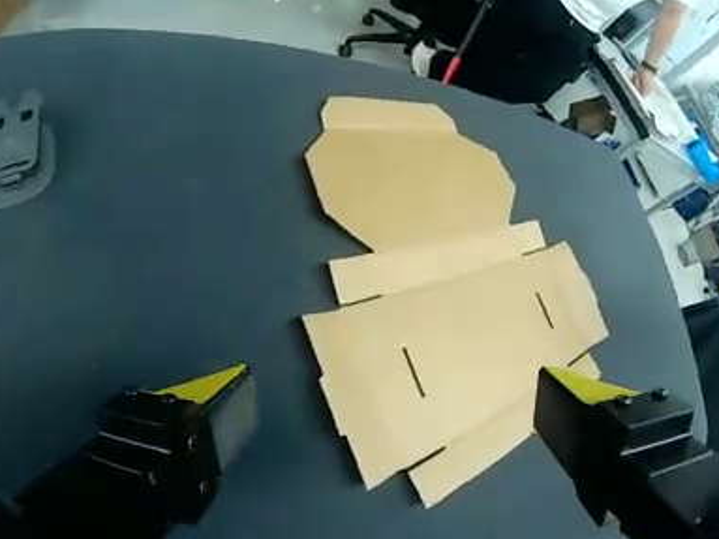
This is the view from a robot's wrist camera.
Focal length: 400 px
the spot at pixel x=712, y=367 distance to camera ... 31.8 inches
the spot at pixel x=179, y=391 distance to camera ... 3.5 inches
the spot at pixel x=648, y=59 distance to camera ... 39.7 inches
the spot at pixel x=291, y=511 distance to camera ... 9.3 inches
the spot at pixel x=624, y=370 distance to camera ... 17.6 inches
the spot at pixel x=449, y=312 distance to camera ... 14.1 inches
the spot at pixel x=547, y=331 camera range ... 15.9 inches
